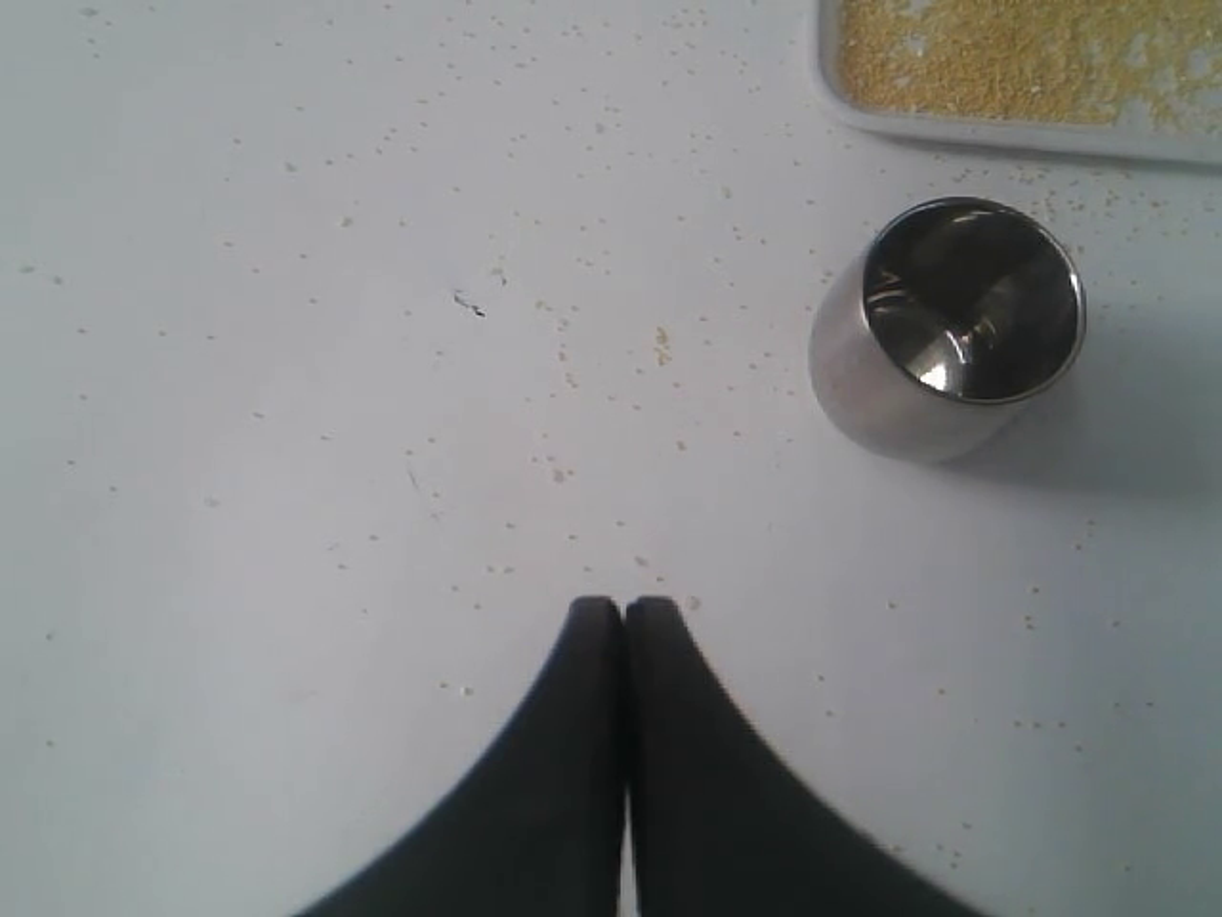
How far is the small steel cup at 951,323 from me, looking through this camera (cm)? Estimated at 33.6 centimeters.
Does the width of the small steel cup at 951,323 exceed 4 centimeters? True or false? True
